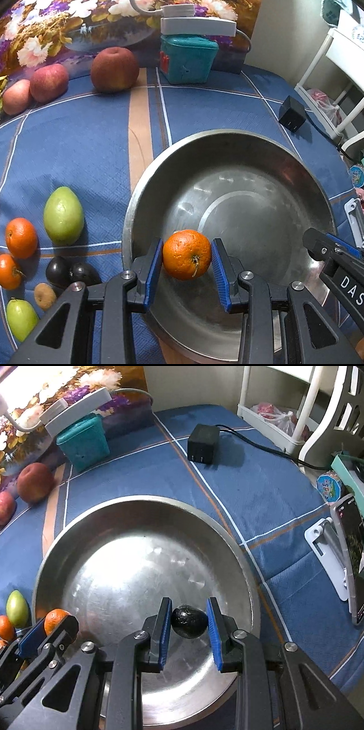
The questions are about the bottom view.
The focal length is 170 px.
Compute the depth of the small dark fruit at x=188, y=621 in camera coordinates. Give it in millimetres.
101 mm
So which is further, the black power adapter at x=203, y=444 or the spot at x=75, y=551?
the black power adapter at x=203, y=444
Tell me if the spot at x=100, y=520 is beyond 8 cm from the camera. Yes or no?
yes
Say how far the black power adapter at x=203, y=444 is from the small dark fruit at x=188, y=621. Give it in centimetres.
21.4 cm
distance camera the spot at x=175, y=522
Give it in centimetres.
17.2 cm
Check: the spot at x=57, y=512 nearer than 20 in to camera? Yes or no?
yes
